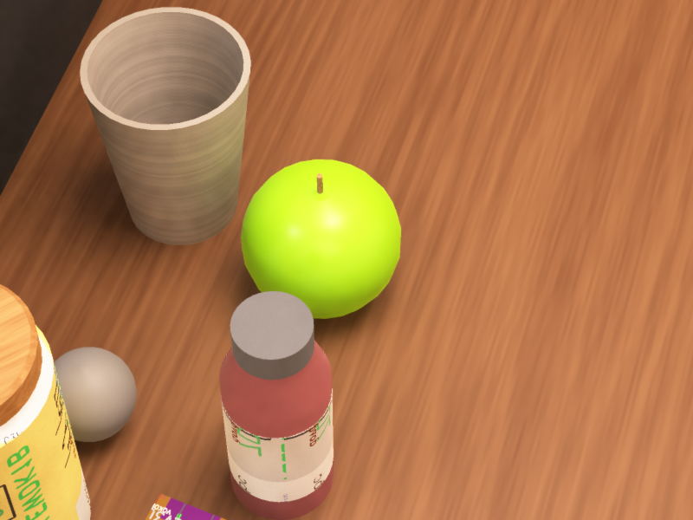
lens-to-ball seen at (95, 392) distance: 25.5 inches
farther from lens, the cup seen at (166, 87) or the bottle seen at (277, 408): the cup
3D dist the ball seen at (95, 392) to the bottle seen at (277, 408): 3.7 inches
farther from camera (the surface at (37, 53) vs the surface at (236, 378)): the surface at (37, 53)
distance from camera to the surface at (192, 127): 26.1 inches
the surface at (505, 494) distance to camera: 26.0 inches
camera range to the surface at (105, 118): 26.3 inches
